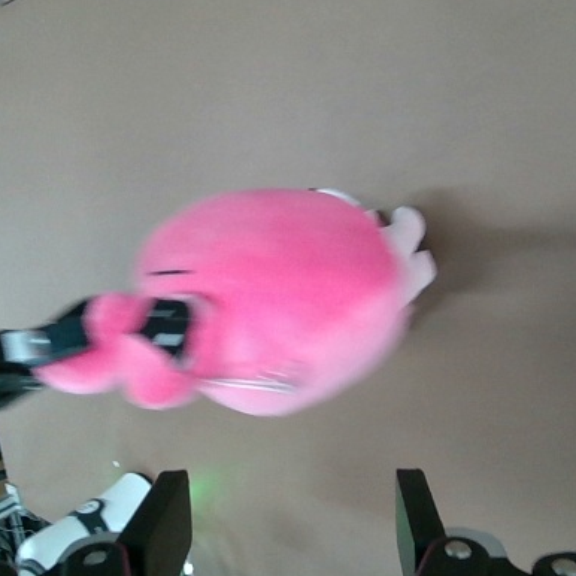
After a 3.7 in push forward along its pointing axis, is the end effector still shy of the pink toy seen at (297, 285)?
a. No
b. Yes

b

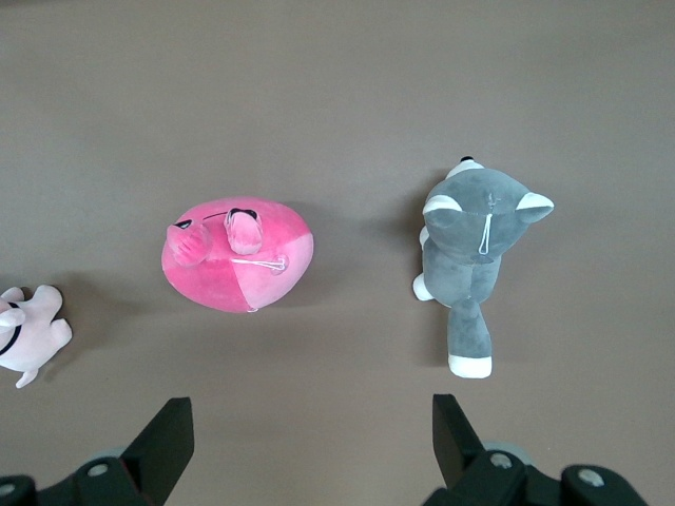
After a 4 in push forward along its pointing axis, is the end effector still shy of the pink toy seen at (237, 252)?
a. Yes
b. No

a

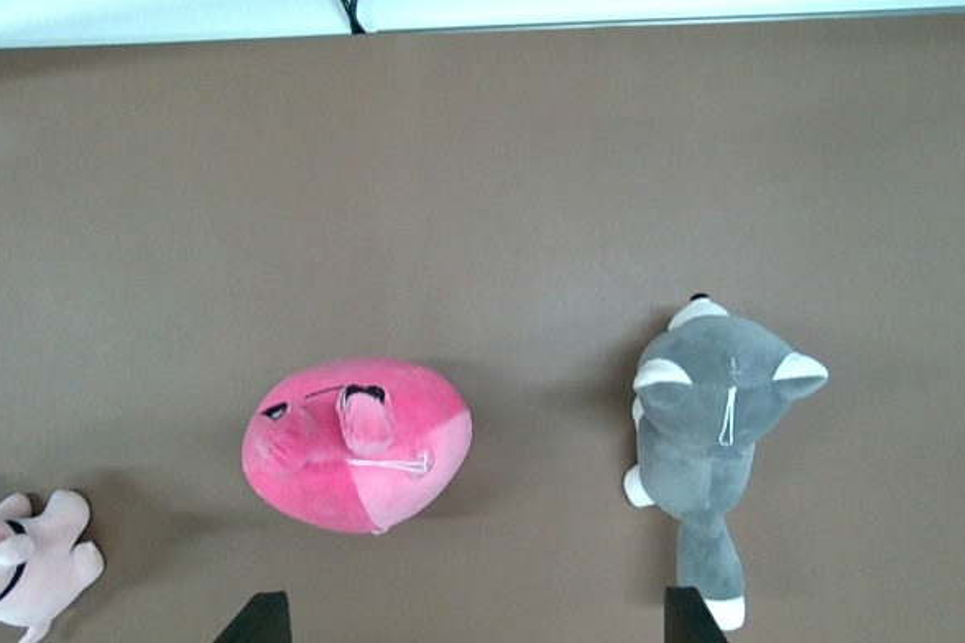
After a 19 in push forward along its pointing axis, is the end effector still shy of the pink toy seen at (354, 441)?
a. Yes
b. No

b

